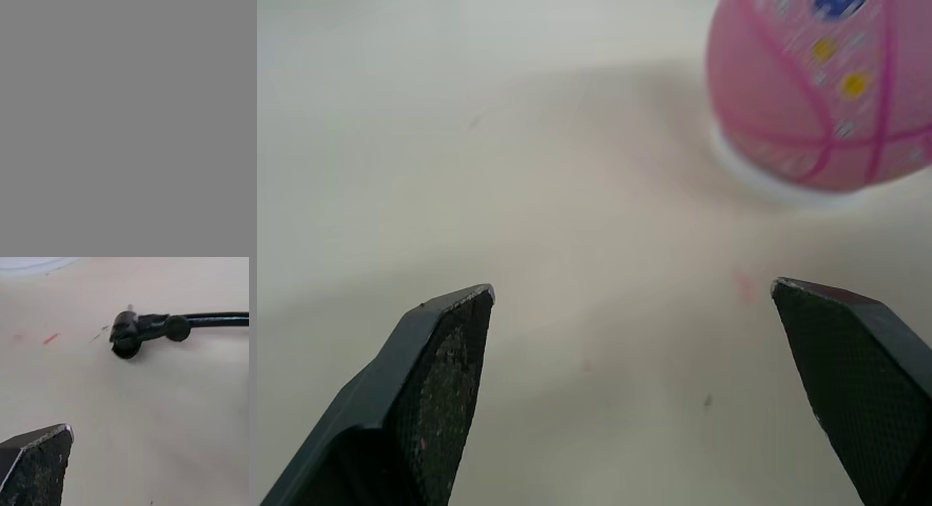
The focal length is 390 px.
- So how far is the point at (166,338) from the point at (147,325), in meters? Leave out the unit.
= 0.029
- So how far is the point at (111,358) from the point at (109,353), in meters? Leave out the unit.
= 0.005
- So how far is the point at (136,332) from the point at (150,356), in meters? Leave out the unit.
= 0.022
